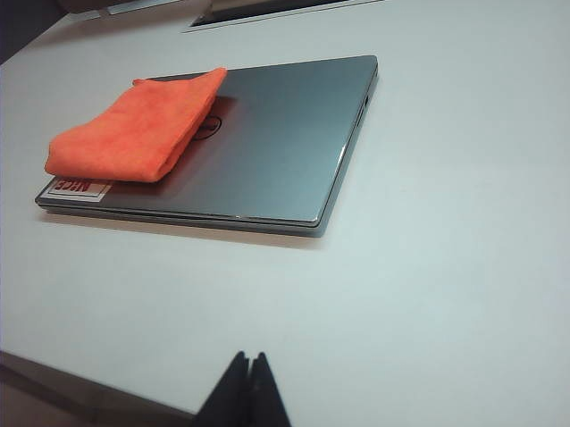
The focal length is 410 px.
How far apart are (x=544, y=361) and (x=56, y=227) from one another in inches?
16.95

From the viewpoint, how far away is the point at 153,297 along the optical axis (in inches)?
12.48

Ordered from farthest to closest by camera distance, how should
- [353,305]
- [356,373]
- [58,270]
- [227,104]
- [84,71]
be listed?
[84,71] → [227,104] → [58,270] → [353,305] → [356,373]

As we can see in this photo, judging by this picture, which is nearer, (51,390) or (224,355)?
(224,355)

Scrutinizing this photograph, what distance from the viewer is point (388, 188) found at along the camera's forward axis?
0.319 metres

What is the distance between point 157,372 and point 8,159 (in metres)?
0.462

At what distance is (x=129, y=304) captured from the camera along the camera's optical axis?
0.320 m

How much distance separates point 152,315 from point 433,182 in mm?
234

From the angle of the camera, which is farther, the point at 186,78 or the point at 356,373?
the point at 186,78

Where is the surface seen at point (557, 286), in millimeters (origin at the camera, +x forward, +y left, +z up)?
(230, -155, -41)

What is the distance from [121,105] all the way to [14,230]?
0.181 metres

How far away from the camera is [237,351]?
26.4 centimetres

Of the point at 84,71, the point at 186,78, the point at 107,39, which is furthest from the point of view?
the point at 107,39

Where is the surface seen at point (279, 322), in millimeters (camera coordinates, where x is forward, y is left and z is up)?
(268, 4, -72)

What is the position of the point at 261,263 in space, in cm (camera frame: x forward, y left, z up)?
(30.7, 1.8, -3.7)

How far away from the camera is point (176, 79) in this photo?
527mm

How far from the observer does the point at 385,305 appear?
0.833ft

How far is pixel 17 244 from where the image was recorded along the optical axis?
16.72 inches

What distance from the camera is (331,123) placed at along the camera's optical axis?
36.7cm

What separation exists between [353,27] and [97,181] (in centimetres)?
36.4

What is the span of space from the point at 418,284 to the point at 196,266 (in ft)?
0.554

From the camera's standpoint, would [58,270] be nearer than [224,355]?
No

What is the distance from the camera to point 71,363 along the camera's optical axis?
29.8 cm
